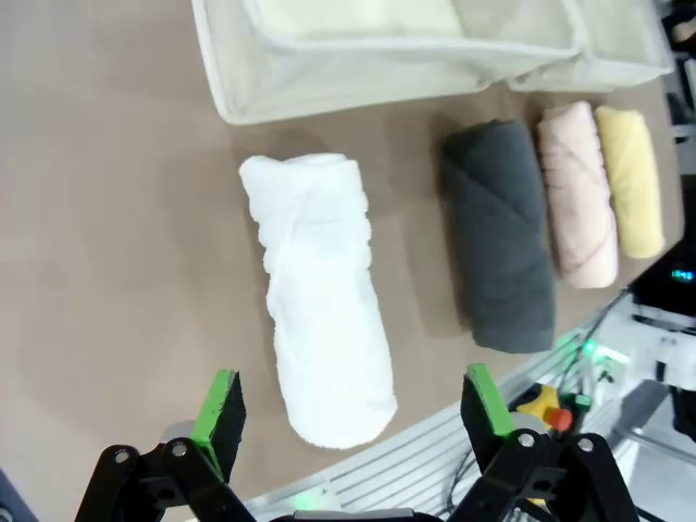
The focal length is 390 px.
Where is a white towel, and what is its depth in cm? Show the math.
Pixel: (321, 306)
Edges: (268, 309), (373, 289)
Apparent size = √((373 - 268)² + (309 - 289)²) = 107 px
True size ≈ 7.5 cm
Depth = focal length · true size / apparent size = 390 · 7.5 / 107 = 27.3 cm
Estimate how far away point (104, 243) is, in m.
0.257
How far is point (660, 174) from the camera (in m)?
0.583
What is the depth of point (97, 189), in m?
0.251
